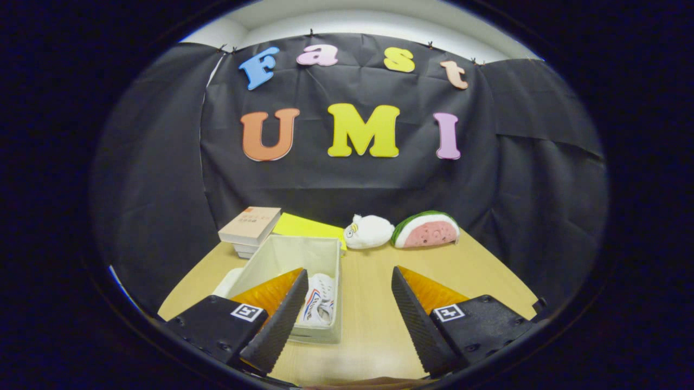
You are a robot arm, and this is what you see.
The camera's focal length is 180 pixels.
(1) Would a person carrying the watermelon-slice plush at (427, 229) over to the translucent storage box at (288, 252) have to move it toward the right or the left side of the photo?
(1) right
(2) left
Solution: (2)
(2) For a robot that picked up the tan book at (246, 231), which way would it carry it to reach the white plush toy, left or right in the frame?
(1) left
(2) right
Solution: (2)
(3) Does the white plush toy have a width below 80mm?
(1) No
(2) Yes
Solution: (1)
